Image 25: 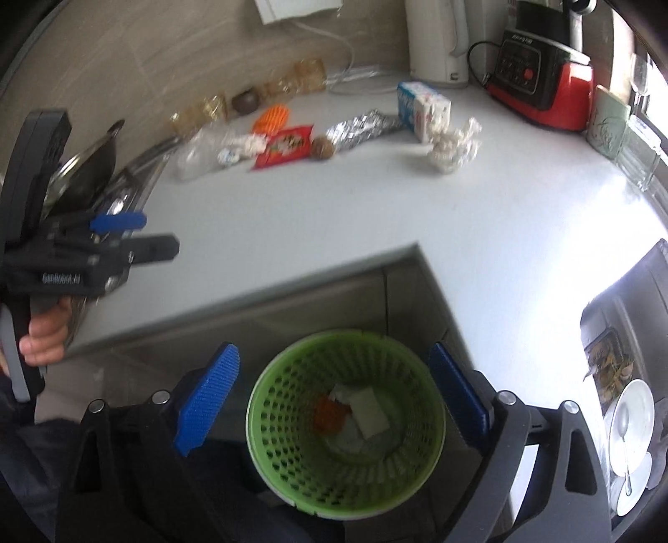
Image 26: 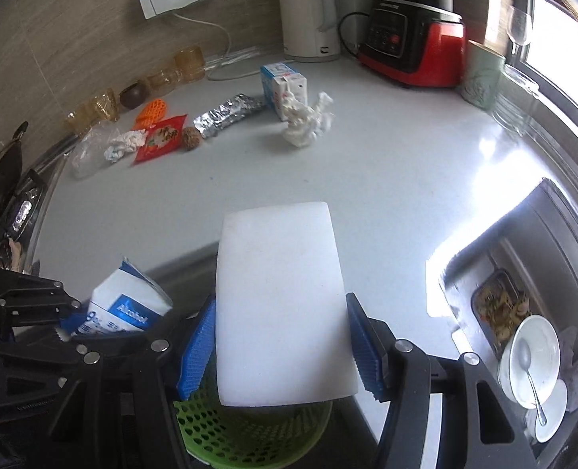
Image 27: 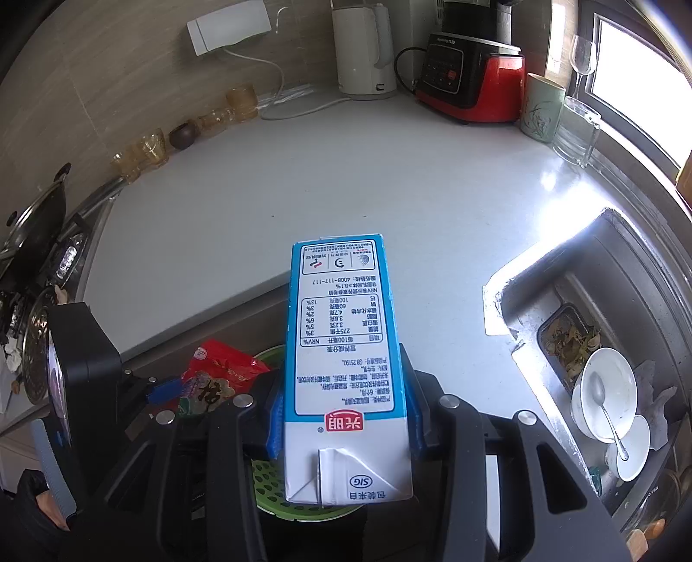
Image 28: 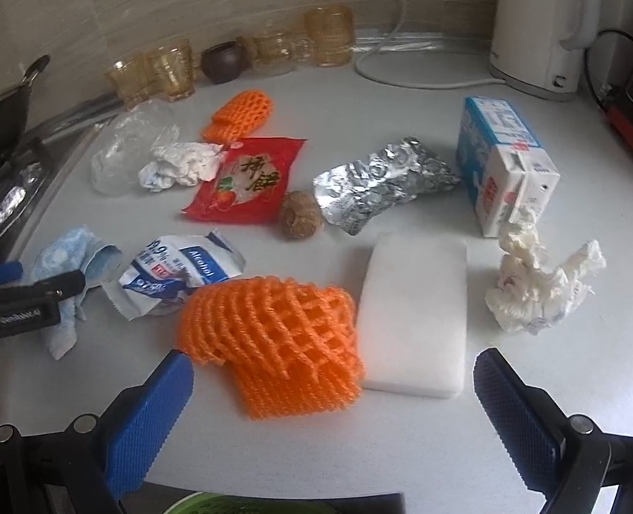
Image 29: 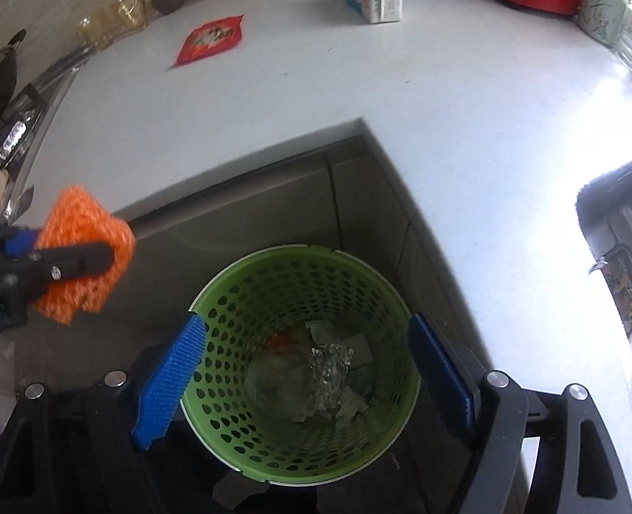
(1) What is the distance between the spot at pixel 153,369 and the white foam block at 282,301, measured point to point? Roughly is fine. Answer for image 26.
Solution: ~63 millimetres
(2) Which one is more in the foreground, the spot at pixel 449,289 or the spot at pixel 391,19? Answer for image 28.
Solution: the spot at pixel 449,289
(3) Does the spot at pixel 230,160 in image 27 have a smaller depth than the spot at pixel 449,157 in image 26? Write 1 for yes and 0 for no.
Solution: 0
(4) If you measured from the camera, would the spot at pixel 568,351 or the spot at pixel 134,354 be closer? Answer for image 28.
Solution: the spot at pixel 568,351
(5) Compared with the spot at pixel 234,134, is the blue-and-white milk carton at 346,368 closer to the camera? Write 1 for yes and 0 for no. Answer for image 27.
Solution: 1
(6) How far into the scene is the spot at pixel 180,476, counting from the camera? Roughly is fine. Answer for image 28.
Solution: ~154 millimetres
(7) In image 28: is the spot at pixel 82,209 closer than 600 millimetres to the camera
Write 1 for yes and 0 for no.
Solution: 1
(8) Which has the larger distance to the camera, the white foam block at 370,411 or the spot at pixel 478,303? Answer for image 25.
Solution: the white foam block at 370,411
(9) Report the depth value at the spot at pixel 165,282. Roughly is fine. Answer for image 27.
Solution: ~279 millimetres
